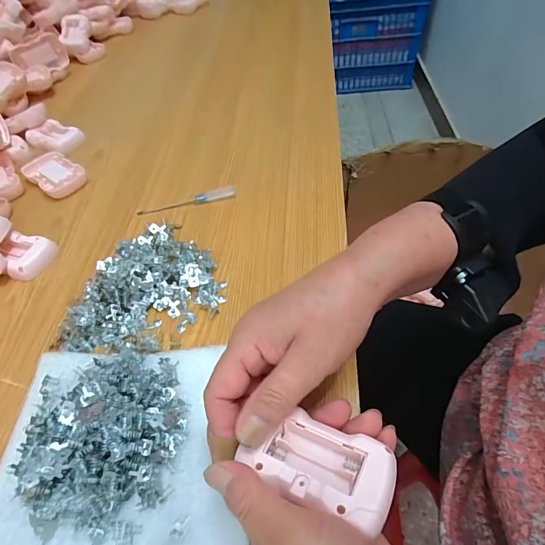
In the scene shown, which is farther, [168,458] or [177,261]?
[177,261]

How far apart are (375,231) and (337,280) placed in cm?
5.1

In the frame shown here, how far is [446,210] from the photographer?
276 millimetres

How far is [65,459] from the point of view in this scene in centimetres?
25.8

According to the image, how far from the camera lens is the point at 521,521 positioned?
24.0 cm

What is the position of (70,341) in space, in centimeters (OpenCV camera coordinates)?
(-18.4, 6.3, 35.0)

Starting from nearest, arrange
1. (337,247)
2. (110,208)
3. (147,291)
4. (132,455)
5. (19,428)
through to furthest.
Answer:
(132,455), (19,428), (147,291), (337,247), (110,208)

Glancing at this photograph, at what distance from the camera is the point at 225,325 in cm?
35.6

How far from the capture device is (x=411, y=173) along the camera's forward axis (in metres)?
1.048

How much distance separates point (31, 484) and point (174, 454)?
0.307 ft

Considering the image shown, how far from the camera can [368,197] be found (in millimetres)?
1069

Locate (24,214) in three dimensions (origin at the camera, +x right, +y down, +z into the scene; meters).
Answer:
(-0.312, -0.072, 0.490)

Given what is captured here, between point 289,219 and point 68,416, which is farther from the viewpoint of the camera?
point 289,219

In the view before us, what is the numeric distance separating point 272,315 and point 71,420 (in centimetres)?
17.6

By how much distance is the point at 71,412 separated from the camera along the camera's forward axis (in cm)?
28.4

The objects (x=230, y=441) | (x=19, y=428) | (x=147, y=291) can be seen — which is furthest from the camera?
(x=147, y=291)

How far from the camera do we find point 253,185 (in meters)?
0.482

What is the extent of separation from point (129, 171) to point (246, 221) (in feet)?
0.623

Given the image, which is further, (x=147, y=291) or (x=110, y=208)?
(x=110, y=208)

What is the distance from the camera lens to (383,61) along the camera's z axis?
76.47 inches

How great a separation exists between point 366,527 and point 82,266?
372 mm

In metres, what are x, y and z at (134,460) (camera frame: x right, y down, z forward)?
(-0.095, 0.129, 0.261)

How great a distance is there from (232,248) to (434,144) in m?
0.823
